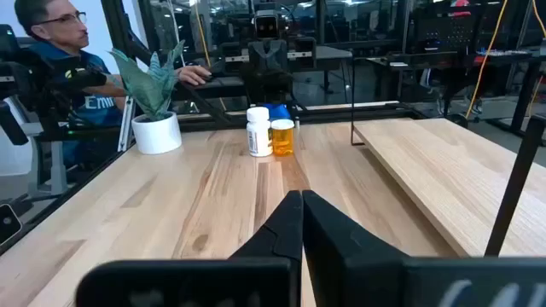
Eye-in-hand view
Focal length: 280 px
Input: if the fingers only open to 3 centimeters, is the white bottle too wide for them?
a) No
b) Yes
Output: b
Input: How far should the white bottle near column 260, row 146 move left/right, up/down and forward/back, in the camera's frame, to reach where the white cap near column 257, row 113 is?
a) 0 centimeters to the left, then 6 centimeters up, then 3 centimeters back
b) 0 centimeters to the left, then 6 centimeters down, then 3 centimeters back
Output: a
